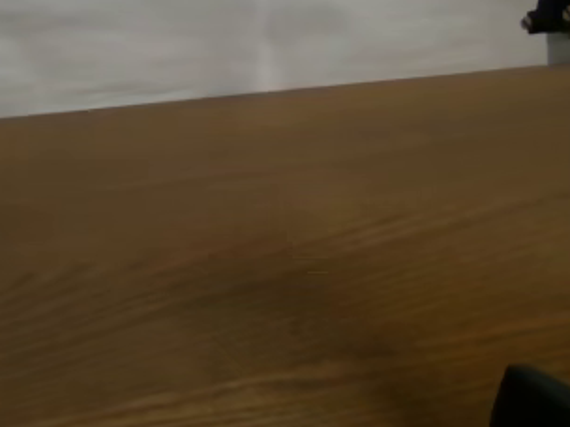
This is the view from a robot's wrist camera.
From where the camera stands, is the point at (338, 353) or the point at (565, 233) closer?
the point at (338, 353)
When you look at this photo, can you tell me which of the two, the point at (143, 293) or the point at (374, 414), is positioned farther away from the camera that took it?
the point at (143, 293)
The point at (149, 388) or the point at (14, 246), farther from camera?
the point at (14, 246)
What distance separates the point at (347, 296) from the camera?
402 mm
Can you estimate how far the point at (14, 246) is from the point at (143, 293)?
107 mm
